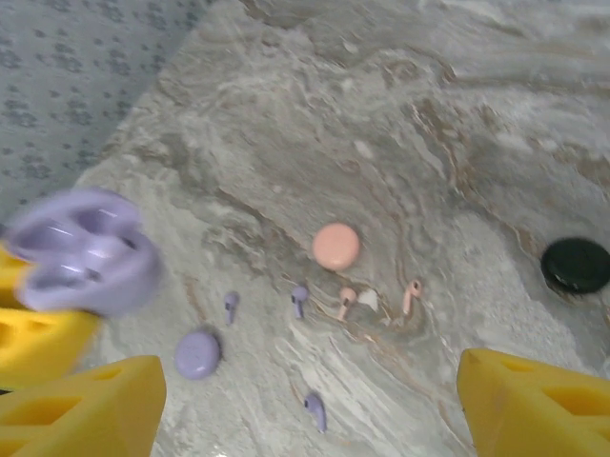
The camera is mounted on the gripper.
Prompt: Where does the lavender earbud at (314, 412) sit laterally compared with the fingertips? In mm, please. Use a full sentence.
Response: Measured left/right from the fingertips, the lavender earbud at (314, 412) sits 7mm to the right.

Prompt: gripper pushed 260mm where it points... still short of the lavender earbud at (314, 412)? Write 1 for yes and 0 for no.
Response: 0

